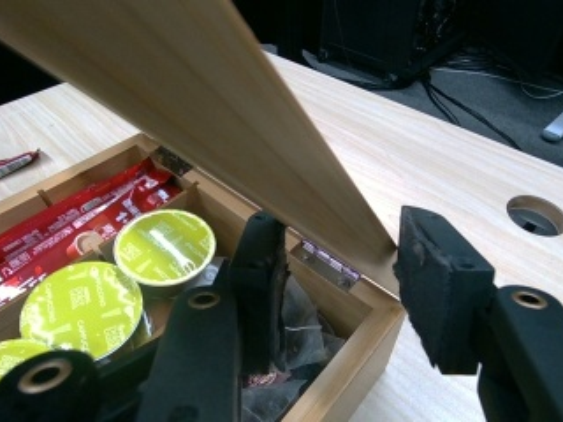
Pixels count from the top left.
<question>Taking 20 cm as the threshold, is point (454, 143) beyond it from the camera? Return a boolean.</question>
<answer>true</answer>
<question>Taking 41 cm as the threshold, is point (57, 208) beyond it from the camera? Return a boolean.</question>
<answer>false</answer>
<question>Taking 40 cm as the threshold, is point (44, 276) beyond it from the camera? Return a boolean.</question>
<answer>false</answer>
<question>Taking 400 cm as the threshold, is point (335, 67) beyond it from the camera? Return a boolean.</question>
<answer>false</answer>
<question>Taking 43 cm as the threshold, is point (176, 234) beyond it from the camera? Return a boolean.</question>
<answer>false</answer>
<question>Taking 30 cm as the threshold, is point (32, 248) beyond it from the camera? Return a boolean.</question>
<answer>false</answer>
